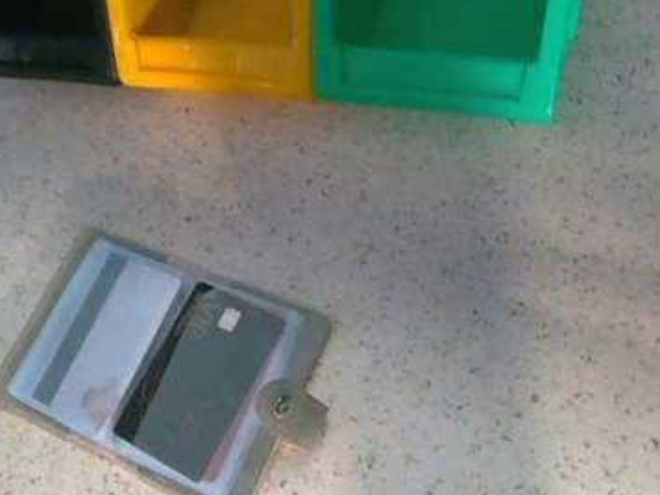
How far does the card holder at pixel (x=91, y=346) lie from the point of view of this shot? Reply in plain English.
From where the picture was taken, the card holder at pixel (x=91, y=346) is about 37.0 cm away.
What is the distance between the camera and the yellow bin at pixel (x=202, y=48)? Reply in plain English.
Judging by eye, the yellow bin at pixel (x=202, y=48) is 38.8 cm from the camera.
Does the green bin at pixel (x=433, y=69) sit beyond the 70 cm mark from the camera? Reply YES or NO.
NO
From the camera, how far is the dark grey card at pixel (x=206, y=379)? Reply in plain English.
The dark grey card at pixel (x=206, y=379) is at a depth of 34.6 cm.
